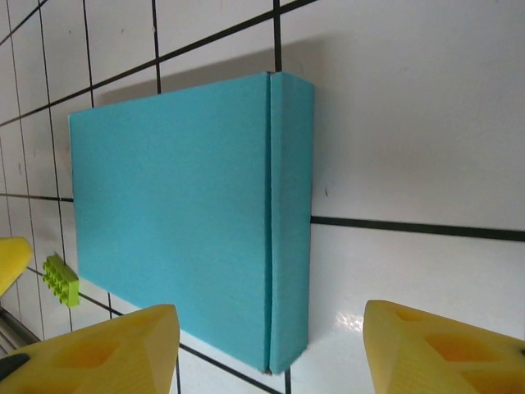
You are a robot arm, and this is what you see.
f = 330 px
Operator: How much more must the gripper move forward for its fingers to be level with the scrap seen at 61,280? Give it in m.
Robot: ~0.199 metres
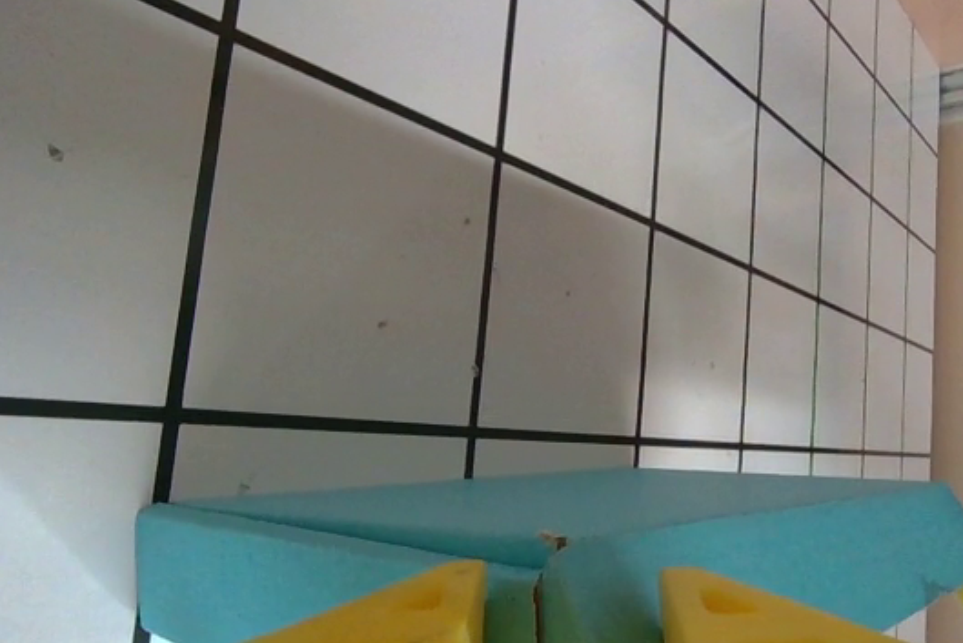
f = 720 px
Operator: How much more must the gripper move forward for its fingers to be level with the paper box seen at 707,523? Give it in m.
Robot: ~0.023 metres
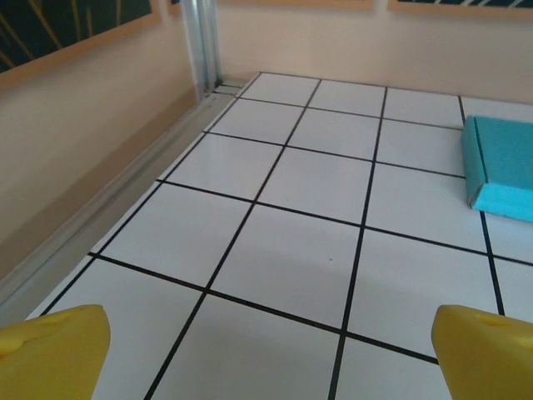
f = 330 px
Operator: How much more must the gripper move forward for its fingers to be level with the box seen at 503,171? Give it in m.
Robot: ~0.201 metres
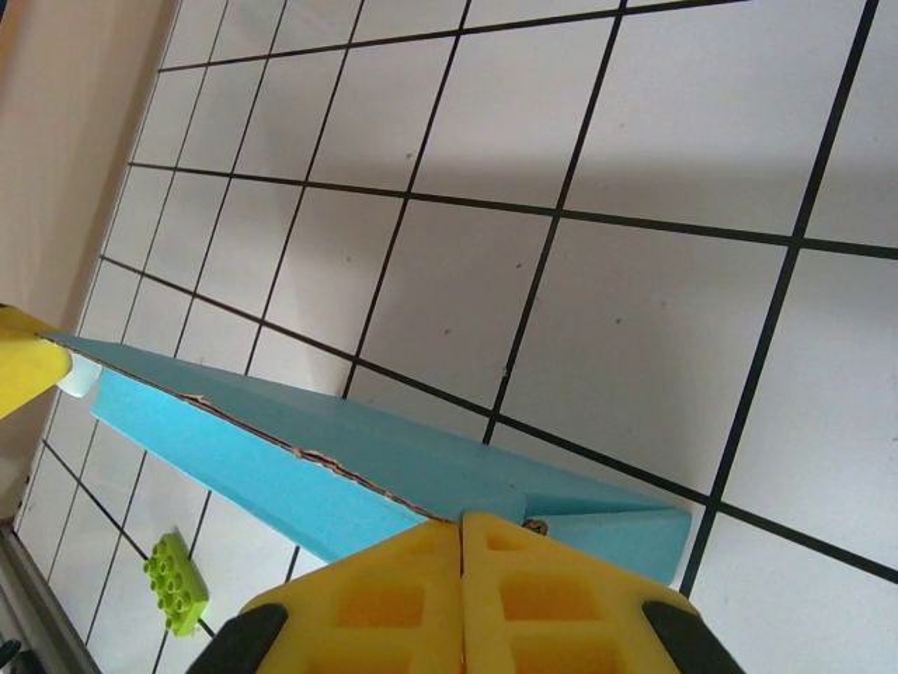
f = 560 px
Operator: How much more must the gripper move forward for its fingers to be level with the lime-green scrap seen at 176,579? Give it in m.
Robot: ~0.192 metres
